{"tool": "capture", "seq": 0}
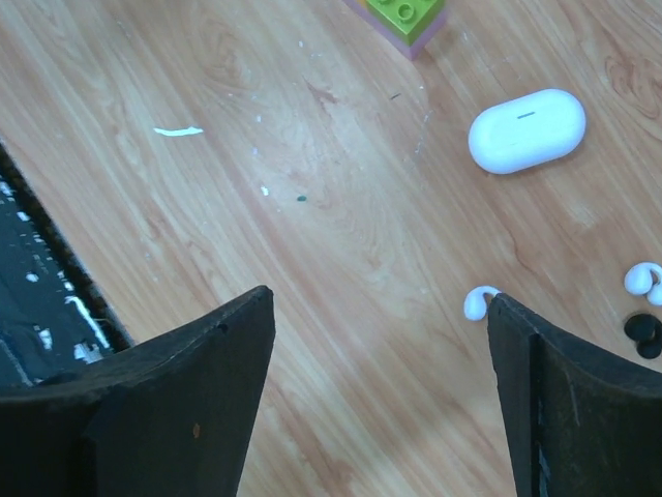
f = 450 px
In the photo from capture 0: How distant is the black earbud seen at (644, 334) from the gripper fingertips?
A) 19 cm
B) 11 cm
A
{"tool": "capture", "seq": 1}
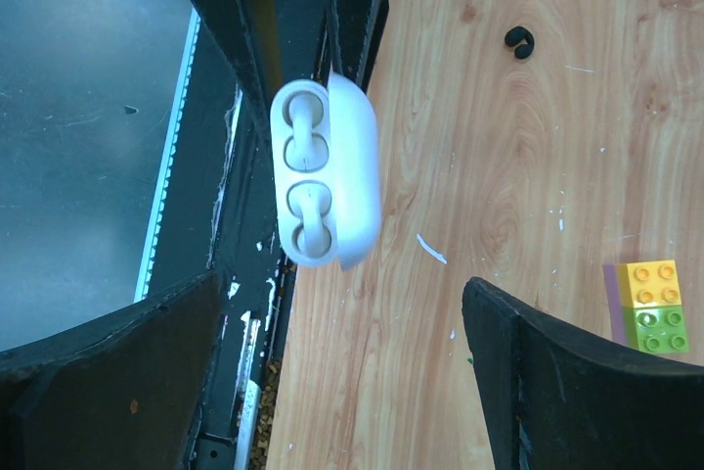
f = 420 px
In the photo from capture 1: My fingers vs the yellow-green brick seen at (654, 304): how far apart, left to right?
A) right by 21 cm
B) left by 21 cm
A
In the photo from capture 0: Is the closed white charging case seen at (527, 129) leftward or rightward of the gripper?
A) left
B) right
B
